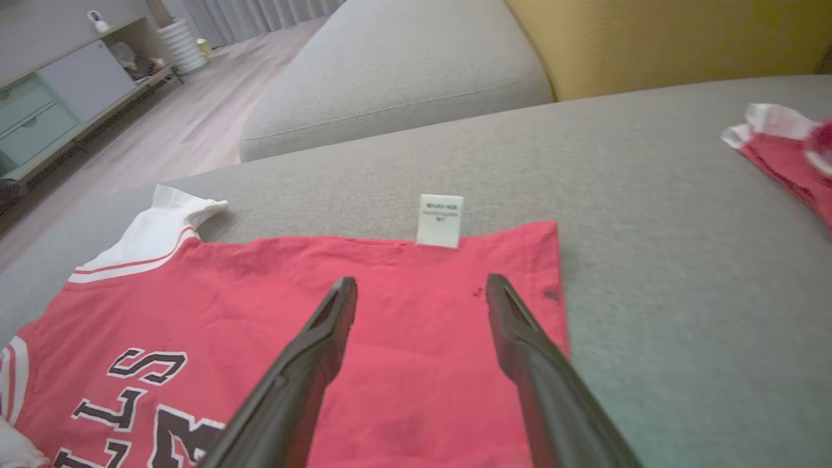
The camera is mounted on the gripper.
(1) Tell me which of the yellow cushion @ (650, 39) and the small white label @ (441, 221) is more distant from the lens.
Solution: yellow cushion
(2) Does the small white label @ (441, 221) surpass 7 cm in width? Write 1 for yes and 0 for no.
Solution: 0
